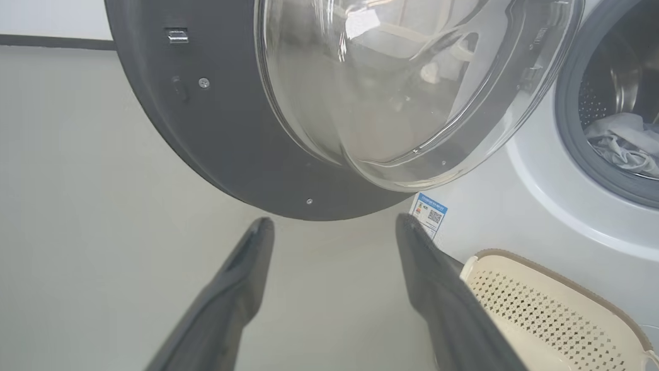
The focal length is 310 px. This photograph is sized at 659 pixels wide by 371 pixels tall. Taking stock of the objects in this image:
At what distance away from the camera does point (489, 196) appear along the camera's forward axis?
1.725 feet

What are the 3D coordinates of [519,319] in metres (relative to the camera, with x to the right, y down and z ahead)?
(0.346, 0.244, 0.556)

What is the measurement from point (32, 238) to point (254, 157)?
0.63 meters

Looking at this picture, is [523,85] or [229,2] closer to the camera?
[229,2]

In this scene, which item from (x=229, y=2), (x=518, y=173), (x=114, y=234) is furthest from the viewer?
(x=114, y=234)

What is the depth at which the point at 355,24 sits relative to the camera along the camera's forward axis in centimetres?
19.4

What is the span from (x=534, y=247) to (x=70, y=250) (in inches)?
32.91

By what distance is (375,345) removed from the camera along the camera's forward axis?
0.51 metres

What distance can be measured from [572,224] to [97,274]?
0.80 meters

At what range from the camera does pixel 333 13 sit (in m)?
0.19

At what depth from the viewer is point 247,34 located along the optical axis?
199 mm

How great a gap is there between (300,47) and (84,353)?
0.55 meters

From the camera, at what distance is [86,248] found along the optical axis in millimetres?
596

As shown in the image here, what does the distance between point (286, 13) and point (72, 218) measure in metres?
0.69

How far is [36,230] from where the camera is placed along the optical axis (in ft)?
2.01

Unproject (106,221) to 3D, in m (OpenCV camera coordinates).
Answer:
(-0.454, 0.073, 0.648)

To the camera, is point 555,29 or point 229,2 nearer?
point 229,2

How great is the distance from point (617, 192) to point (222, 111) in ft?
1.75

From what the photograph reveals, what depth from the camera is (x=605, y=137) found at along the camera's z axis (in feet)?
1.50

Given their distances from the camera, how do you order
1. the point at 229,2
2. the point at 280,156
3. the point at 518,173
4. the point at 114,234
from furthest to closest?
1. the point at 114,234
2. the point at 518,173
3. the point at 280,156
4. the point at 229,2

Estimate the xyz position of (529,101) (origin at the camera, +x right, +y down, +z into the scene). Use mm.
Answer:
(206, -86, 304)

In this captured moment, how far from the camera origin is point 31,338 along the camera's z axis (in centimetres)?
47.3
